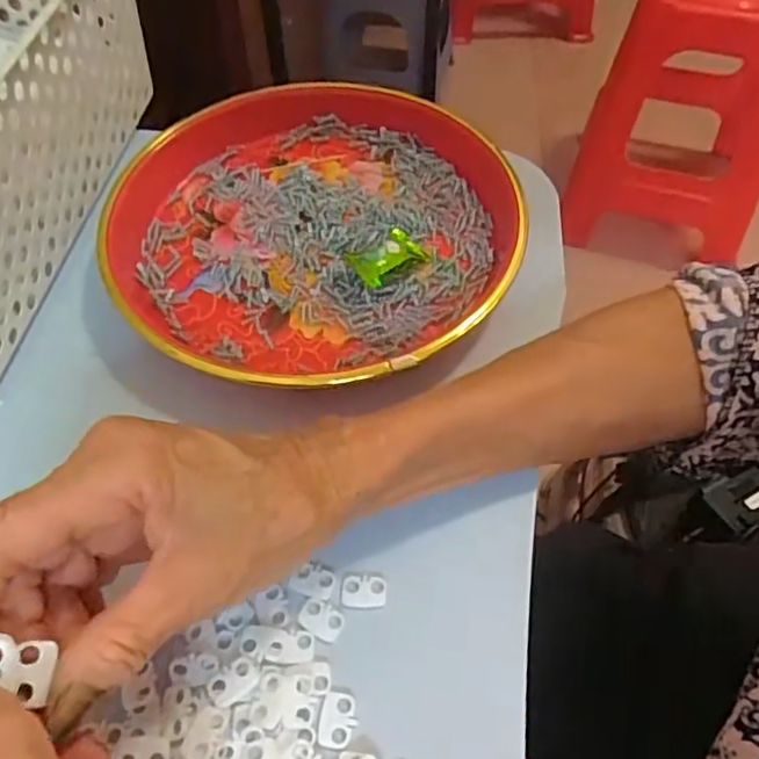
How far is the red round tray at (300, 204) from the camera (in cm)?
37.2
